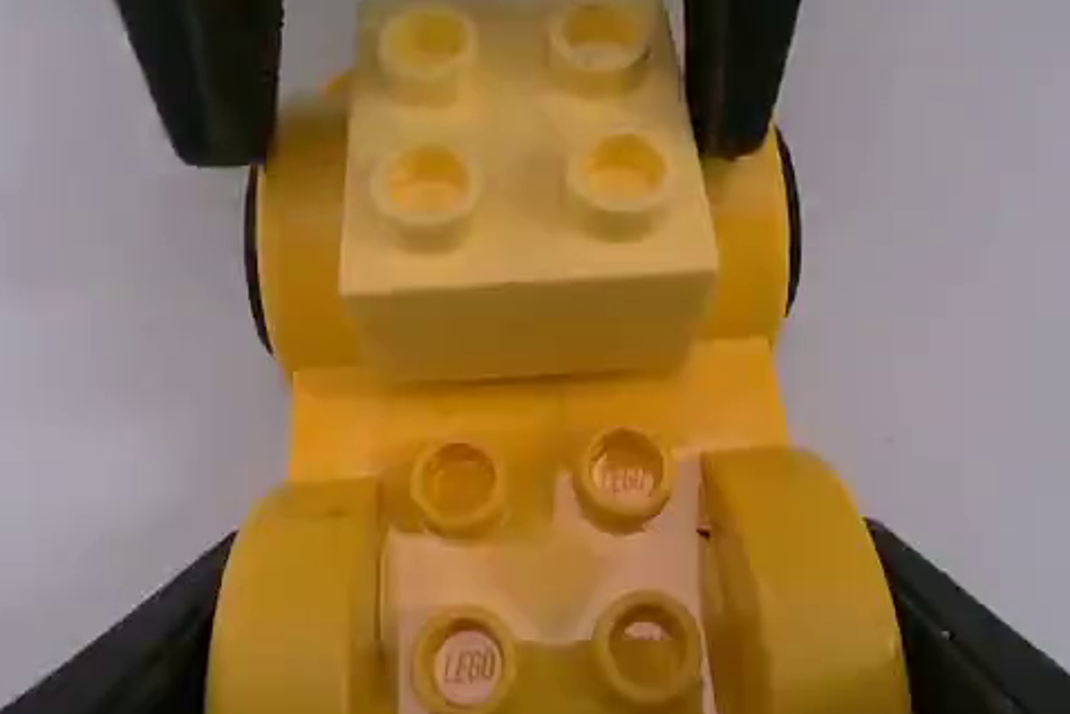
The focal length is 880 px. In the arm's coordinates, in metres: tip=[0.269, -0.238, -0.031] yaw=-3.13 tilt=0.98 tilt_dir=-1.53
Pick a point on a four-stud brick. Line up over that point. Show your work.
Four-stud brick: at (524, 303)
Where the gripper would land: (558, 571)
Gap right in the image ≈ -0.001 m
Gap up in the image ≈ 0.017 m
Image right, in the arm's axes = (cos(yaw), sin(yaw)) = (cos(-3.13), sin(-3.13)) = (-1.000, -0.012)
Image up, in the arm's axes = (-sin(yaw), cos(yaw)) = (0.012, -1.000)
Move = gap right * image right + gap up * image up = -0.001 * (-1.000, -0.012) + 0.017 * (0.012, -1.000) = (0.001, -0.017) m
Target = tip + move = (0.269, -0.238) + (0.001, -0.017) = (0.270, -0.255) m
Length of the move = sqrt(0.001^2 + (-0.017)^2) = 0.017 m
Lined up before moving (within 0.02 m)? 0.017 < 0.02, so yes
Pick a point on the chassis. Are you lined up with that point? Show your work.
Chassis: at (330, 421)
Where the gripper would land: (558, 571)
Gap right in the image ≈ -0.023 m
Gap up in the image ≈ 0.013 m
Image right, in the arm's axes = (cos(yaw), sin(yaw)) = (cos(-3.13), sin(-3.13)) = (-1.000, -0.012)
Image up, in the arm's axes = (-sin(yaw), cos(yaw)) = (0.012, -1.000)
Move = gap right * image right + gap up * image up = -0.023 * (-1.000, -0.012) + 0.013 * (0.012, -1.000) = (0.023, -0.013) m
Target = tip + move = (0.269, -0.238) + (0.023, -0.013) = (0.292, -0.251) m
Length of the move = sqrt(0.023^2 + (-0.013)^2) = 0.026 m
Lined up (within 0.02 m)? 0.026 >= 0.02, so no
